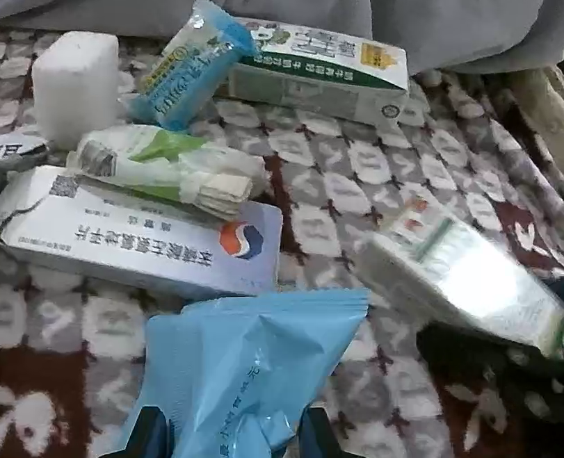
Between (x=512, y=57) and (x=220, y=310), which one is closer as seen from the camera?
(x=220, y=310)

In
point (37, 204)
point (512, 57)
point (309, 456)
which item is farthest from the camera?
point (512, 57)

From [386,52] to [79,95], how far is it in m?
0.18

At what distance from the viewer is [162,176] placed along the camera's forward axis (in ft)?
0.54

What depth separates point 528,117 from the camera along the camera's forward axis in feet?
1.02

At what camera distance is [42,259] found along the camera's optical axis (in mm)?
151

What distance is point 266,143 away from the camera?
0.788 ft

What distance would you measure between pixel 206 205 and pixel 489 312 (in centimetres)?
12.8

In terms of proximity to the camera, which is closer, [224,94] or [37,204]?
[37,204]

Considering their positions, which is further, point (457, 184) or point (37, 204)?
point (457, 184)

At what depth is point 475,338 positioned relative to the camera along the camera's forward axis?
153mm

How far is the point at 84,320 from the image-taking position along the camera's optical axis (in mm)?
154

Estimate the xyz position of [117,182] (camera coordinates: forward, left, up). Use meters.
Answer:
(0.163, 0.065, 0.021)

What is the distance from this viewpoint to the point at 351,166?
248mm

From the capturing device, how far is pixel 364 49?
24.4 centimetres

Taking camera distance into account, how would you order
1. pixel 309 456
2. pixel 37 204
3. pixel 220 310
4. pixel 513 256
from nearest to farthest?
pixel 309 456 → pixel 220 310 → pixel 37 204 → pixel 513 256

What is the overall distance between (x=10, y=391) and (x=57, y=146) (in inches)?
5.01

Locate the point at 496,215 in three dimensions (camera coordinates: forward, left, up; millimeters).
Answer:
(262, -143, 15)

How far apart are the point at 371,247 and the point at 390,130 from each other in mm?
108

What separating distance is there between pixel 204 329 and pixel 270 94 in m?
0.18

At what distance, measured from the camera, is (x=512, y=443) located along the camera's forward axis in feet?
0.53

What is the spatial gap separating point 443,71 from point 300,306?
30.2cm

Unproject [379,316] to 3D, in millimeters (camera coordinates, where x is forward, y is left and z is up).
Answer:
(192, -45, -39)
